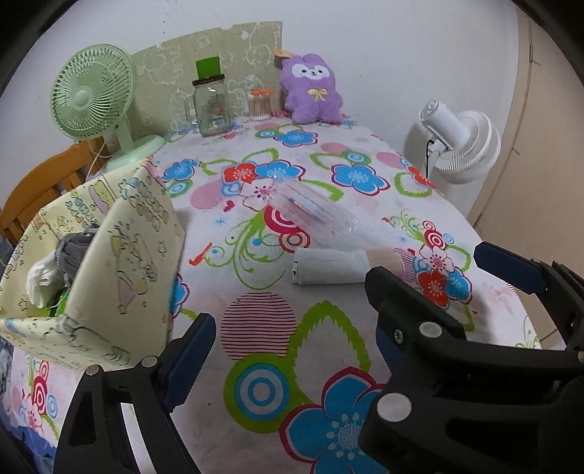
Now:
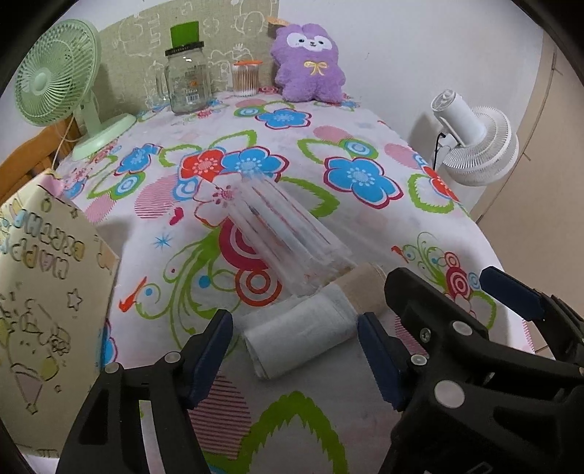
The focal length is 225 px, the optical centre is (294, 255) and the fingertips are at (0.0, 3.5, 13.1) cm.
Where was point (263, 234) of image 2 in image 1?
[297, 212]
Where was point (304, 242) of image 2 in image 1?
[329, 213]
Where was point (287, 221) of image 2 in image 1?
[315, 203]
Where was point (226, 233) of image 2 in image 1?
[268, 214]
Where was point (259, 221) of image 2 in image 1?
[294, 205]
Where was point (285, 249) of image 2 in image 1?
[315, 219]
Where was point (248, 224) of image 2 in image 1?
[284, 208]
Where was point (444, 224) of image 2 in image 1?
[423, 204]
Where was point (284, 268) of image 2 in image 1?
[315, 229]
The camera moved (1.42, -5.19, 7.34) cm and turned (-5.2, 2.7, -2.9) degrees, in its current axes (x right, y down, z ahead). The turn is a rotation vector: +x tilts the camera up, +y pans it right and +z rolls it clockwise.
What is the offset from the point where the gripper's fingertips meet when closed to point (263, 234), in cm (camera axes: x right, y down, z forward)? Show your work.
Same point in image 1: (297, 212)
Lens distortion: small
Without the rotation = (297, 212) rotated by (5.2, -2.7, 2.9) degrees = (289, 190)
Disparity in y = 190 − 234 = -44 px
Pixels from centre = 190 − 255 = -65 px
Depth = (focal length × move down − pixels from centre × move ahead) ÷ disparity = (225 × (-5.19) − (-65) × 7.34) ÷ (-44) = (-1167.75 − (-477.1)) ÷ (-44) = -690.65 ÷ (-44) = 15.7 cm
Right of the camera = (x − centre x) × depth ÷ focal length = (263 − 294) × 15.7 ÷ 225 = -2.2 cm
Down from the camera = (y − centre y) × depth ÷ focal length = (234 − 255) × 15.7 ÷ 225 = -1.5 cm
Offset = (right, down, depth) − fingertips = (-2.2, -1.5, 15.7) − (0.0, 3.5, 13.1) = (-2.2, -5.0, 2.6) cm
Is that point where the fingertips would close? no
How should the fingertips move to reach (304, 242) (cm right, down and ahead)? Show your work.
Same point in image 1: (329, 213)
Lens distortion: small
Without the rotation = (329, 213) rotated by (5.2, -2.7, 2.9) degrees = (321, 193)
Disparity in y = 193 − 242 = -49 px
Pixels from centre = 193 − 255 = -62 px
Depth = (focal length × move down − pixels from centre × move ahead) ÷ disparity = (225 × (-5.19) − (-62) × 7.34) ÷ (-49) = (-1167.75 − (-455.08)) ÷ (-49) = -712.67 ÷ (-49) = 14.5 cm
Right of the camera = (x − centre x) × depth ÷ focal length = (304 − 294) × 14.5 ÷ 225 = 0.6 cm
Down from the camera = (y − centre y) × depth ÷ focal length = (242 − 255) × 14.5 ÷ 225 = -0.8 cm
Offset = (right, down, depth) − fingertips = (0.6, -0.8, 14.5) − (0.0, 3.5, 13.1) = (0.6, -4.3, 1.4) cm
Is that point where the fingertips would close? no
